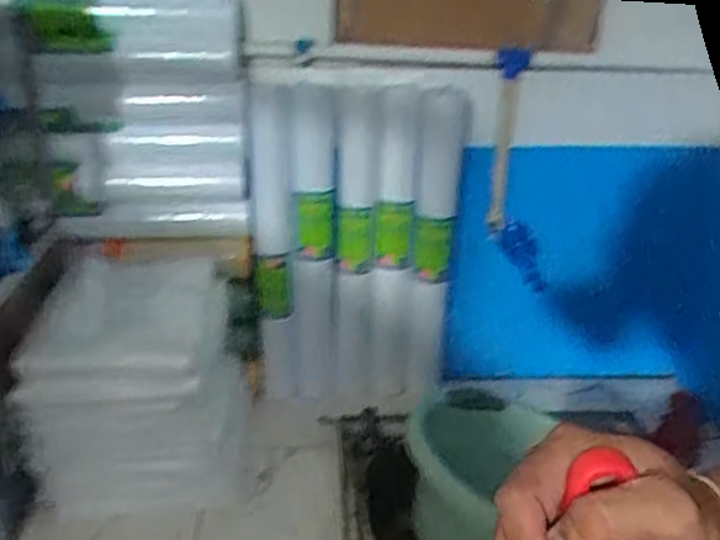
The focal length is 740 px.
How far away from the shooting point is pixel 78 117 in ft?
3.146

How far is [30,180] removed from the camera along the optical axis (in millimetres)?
876

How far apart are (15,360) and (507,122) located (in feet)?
2.291

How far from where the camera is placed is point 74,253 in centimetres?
96.9

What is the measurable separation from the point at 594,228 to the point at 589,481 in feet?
2.825

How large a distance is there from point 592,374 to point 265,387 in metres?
0.522

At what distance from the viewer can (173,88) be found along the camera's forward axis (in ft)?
2.849

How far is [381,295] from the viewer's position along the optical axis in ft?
3.588

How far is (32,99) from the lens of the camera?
87.4 centimetres

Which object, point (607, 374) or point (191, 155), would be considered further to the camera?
point (607, 374)

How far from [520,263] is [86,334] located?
2.033 ft

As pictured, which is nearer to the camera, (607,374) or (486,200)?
(486,200)

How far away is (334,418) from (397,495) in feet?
0.490

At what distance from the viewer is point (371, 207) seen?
3.489 feet

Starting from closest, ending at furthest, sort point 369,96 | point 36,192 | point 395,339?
point 36,192
point 369,96
point 395,339

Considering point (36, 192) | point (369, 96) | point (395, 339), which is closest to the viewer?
point (36, 192)

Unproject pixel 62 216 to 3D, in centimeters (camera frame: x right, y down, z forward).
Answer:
(-38.2, -6.9, 94.8)

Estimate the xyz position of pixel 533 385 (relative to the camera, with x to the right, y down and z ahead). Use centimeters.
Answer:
(27.3, 18.2, 116.6)

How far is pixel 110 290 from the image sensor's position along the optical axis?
91.7 centimetres

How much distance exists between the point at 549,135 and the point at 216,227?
49.0 centimetres

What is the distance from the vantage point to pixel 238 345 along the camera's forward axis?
1078 mm

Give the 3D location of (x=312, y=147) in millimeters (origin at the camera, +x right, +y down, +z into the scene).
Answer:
(-68, -176, 1061)

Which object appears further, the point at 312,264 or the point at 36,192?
the point at 312,264
